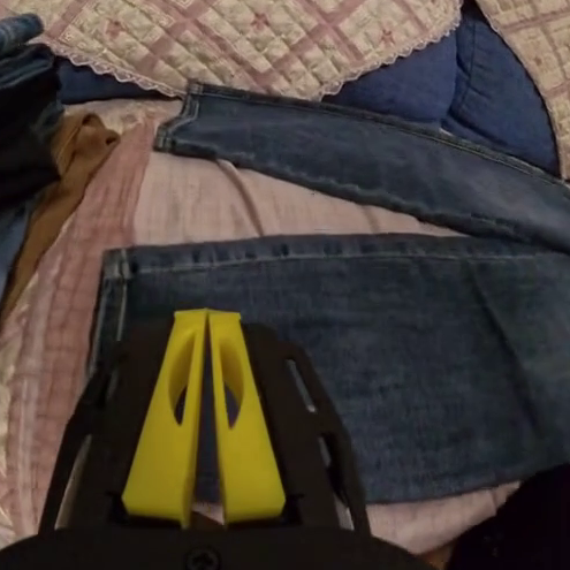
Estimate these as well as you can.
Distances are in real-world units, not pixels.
distance from the spot at (67, 141) to the spot at (95, 336) is roughly 0.363 m
distance from the spot at (243, 197) to the spot at (50, 197) is roughly 0.266 m
distance from the spot at (214, 167) to the spot at (222, 211) is roughly 0.099 m
In this photo, of the spot at (95, 336) and the spot at (50, 197), the more distant one is the spot at (50, 197).
From the camera's viewpoint, the farther of the spot at (386, 332) and the spot at (214, 167) is the spot at (214, 167).
In camera coordinates, the spot at (222, 211) has a depth of 0.388 m.
